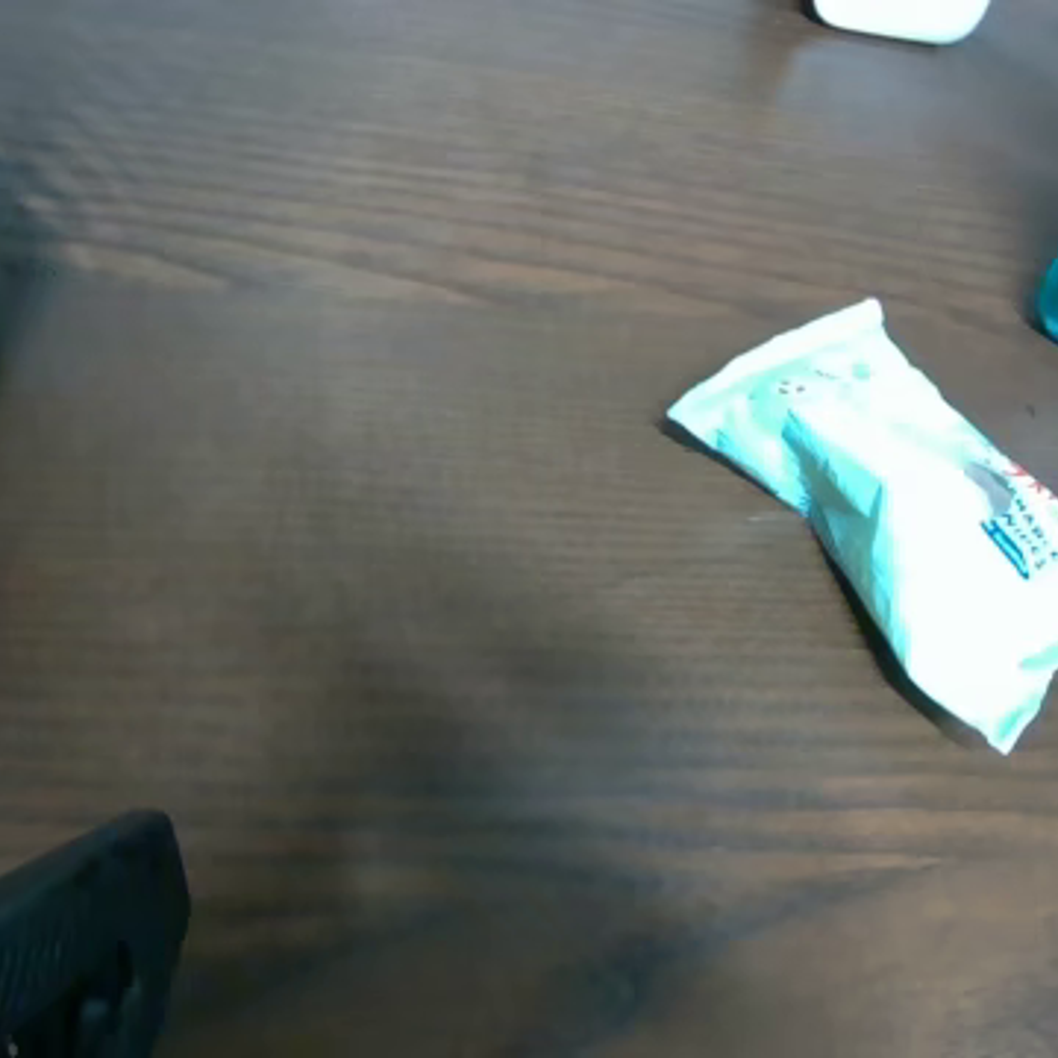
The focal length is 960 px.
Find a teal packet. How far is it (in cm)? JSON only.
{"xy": [991, 577], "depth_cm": 22.9}
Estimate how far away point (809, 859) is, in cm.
21.2
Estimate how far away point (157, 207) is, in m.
0.29
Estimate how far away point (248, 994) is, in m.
0.17
